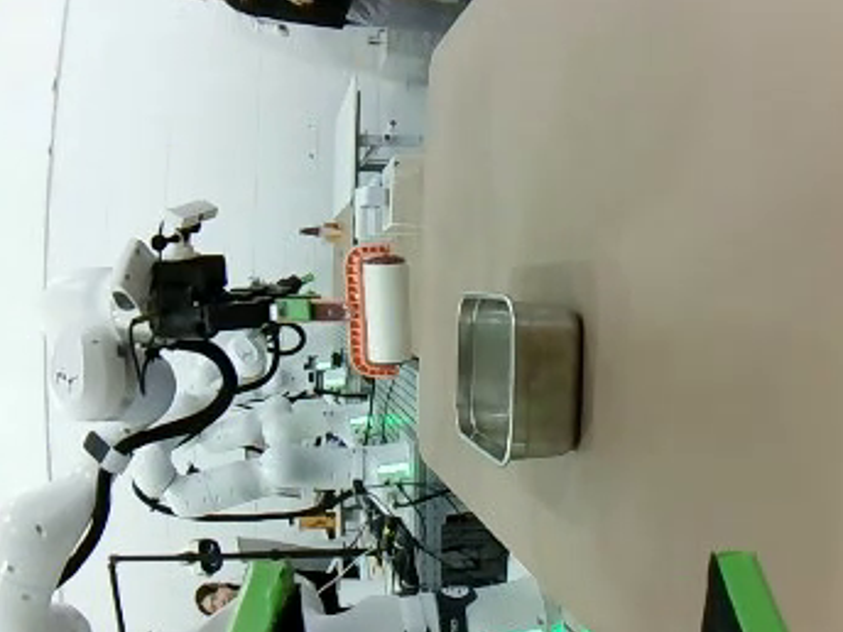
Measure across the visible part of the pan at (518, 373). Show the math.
Actual size ≈ 11.1 cm
Edges: (520, 302), (520, 459)
Size in pixels = 459 - 302 = 157 px
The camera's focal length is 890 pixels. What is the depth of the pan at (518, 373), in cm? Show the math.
Distance from the camera = focal length · actual size / size in pixels = 890 · 11.1 / 157 = 62.9 cm
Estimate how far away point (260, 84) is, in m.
4.191
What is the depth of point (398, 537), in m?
2.368
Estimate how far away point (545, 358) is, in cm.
63.1
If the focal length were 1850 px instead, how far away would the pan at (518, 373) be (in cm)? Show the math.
Distance from the camera = focal length · actual size / size in pixels = 1850 · 11.1 / 157 = 130.8 cm
